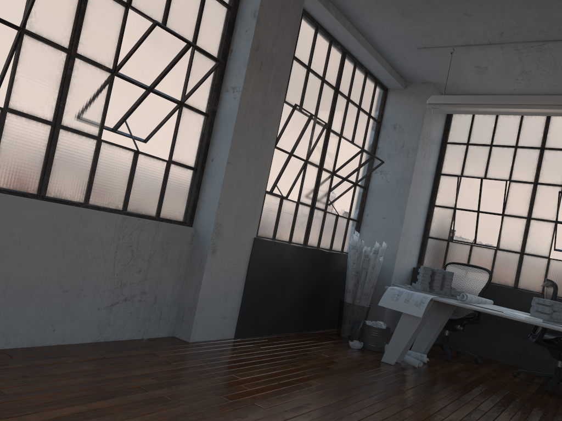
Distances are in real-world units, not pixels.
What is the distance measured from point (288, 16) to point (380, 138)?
2.68m

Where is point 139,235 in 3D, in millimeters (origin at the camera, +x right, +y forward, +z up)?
(-1016, 3483, -86)

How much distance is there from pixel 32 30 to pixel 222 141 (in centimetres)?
155

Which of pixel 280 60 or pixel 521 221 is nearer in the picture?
pixel 280 60

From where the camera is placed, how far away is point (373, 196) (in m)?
6.42

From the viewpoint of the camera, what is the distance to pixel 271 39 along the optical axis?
13.3 ft

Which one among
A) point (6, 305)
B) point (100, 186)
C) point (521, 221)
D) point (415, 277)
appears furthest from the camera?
point (415, 277)

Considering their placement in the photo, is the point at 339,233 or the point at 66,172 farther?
the point at 339,233

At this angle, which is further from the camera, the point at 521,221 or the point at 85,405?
the point at 521,221

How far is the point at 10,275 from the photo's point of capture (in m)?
2.79

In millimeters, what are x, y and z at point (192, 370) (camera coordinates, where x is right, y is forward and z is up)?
(-569, 3140, -945)

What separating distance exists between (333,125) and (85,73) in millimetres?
3125

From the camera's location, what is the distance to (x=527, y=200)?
6.15 m

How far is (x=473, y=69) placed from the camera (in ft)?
18.2

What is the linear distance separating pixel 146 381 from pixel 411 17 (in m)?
3.99

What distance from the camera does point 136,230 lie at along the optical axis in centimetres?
346

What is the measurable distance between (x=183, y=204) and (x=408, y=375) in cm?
241

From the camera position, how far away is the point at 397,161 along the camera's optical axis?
6.29 m

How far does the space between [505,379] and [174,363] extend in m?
3.47

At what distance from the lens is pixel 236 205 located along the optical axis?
402cm

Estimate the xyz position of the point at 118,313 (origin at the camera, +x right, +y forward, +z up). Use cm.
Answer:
(-115, 344, -63)

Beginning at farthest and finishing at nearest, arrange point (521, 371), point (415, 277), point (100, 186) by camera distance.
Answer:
point (415, 277) > point (521, 371) > point (100, 186)

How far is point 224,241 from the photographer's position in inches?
156
